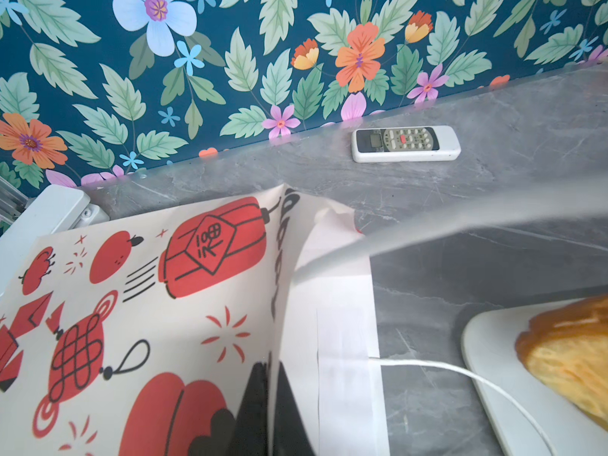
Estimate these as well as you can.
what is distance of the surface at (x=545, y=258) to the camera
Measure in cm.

29.3cm

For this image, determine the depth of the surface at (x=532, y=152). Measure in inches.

14.6in

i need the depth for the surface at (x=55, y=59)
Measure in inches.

10.5in

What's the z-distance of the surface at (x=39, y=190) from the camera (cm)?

37.6cm

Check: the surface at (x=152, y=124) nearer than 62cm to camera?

Yes

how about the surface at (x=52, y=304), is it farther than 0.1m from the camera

Yes

